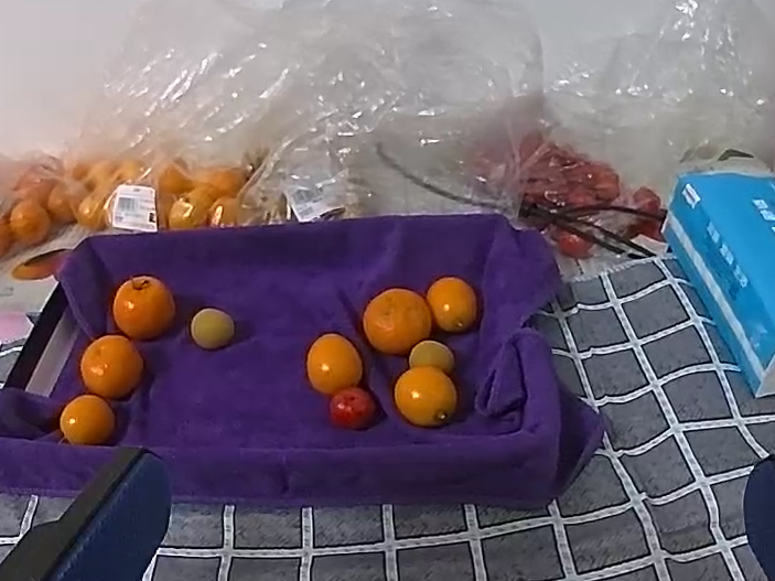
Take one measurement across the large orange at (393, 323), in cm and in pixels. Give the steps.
Physical span ≈ 4.2 cm
Opposite edges: (370, 344), (422, 298)
Apparent span = √((422 − 370)² + (344 − 298)²) = 69 px
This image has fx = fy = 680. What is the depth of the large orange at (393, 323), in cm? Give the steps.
Depth = focal length × physical span / apparent span = 680 × 4.2 / 69 = 41.4 cm
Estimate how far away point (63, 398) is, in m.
0.377
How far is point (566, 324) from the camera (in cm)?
44.1
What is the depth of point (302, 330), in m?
0.435
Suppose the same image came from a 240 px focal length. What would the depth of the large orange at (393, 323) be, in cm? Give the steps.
Depth = focal length × physical span / apparent span = 240 × 4.2 / 69 = 14.6 cm
